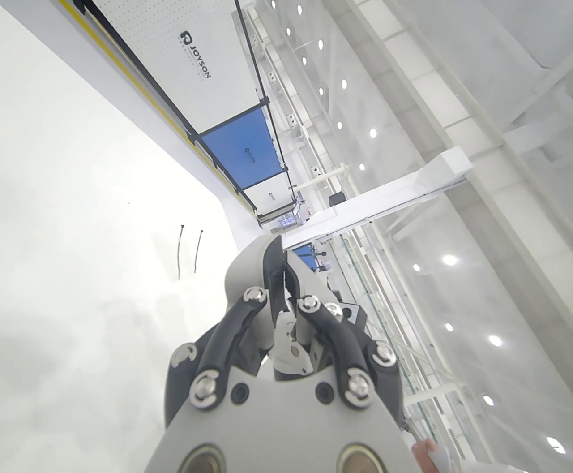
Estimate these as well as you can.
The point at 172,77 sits 4.8 ft from the camera.
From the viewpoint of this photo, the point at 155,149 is 1.4 ft away.
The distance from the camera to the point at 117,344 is 0.7 ft.
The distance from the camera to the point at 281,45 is 17.1 ft.
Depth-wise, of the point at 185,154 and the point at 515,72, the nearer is the point at 185,154.
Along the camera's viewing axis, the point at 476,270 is 9.9 ft out.
